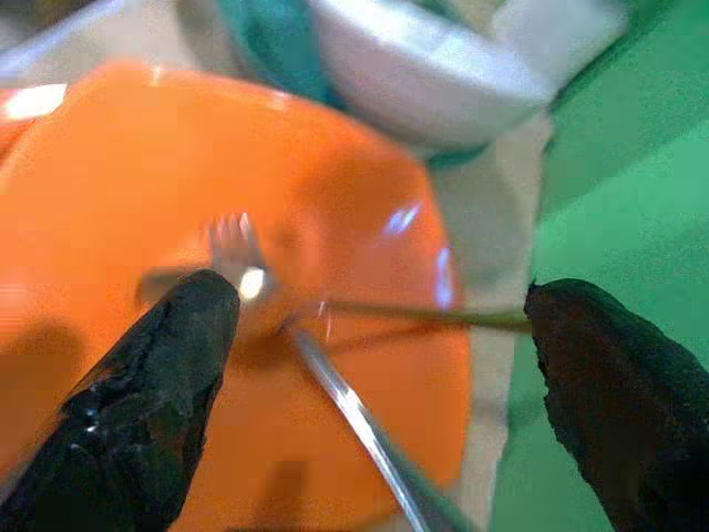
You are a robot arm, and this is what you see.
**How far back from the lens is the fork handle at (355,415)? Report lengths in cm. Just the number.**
15.2

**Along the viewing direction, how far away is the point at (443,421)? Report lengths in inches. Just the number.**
6.6

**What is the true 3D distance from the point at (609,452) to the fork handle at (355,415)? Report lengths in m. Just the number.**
0.094

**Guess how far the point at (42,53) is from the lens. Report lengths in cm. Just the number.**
20.9

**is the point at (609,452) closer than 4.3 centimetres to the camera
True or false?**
false

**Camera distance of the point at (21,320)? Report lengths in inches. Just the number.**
5.3

